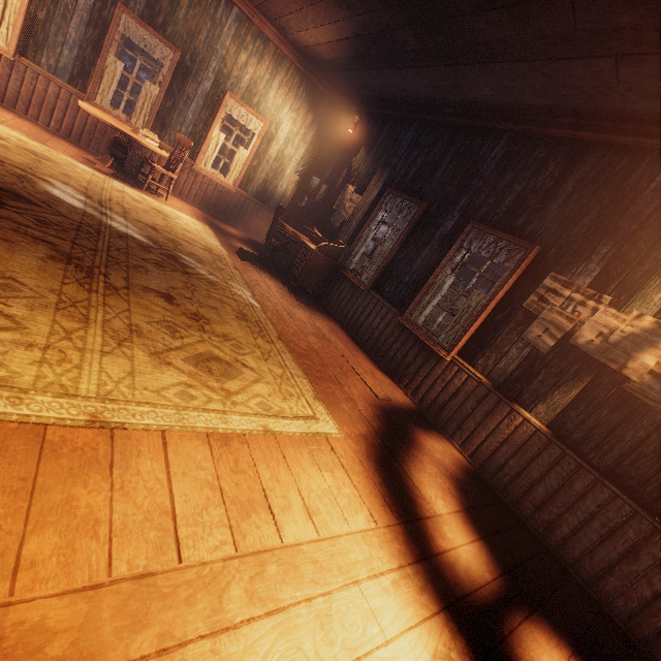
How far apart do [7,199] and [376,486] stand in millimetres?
3882

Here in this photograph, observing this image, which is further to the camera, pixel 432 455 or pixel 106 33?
pixel 106 33

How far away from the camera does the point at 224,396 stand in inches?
89.1

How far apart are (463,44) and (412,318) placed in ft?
11.2

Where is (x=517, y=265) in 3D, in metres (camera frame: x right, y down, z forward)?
(2.26, -0.78, 3.98)

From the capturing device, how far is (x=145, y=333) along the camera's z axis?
235 cm

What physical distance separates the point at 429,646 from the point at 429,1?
5617 millimetres

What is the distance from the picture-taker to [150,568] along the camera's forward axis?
121cm

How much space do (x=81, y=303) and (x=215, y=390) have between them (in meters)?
1.08

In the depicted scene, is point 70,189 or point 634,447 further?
point 70,189

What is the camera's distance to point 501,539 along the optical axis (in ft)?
9.16

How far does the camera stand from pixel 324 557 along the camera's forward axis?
1674 mm

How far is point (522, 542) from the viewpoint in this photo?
2945 mm

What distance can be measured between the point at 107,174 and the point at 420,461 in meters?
6.58

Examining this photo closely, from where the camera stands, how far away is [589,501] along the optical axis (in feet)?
9.88

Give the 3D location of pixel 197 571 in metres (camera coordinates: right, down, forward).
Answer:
(-0.52, 0.94, 1.29)

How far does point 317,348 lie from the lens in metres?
4.23

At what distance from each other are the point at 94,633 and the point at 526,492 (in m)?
3.67

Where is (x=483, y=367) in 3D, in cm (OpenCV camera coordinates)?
(187, 45, 404)

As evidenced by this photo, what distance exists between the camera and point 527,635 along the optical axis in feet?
6.58

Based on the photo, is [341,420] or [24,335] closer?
[24,335]

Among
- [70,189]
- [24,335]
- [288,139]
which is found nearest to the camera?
[24,335]

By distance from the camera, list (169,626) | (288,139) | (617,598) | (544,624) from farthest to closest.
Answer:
(288,139), (617,598), (544,624), (169,626)
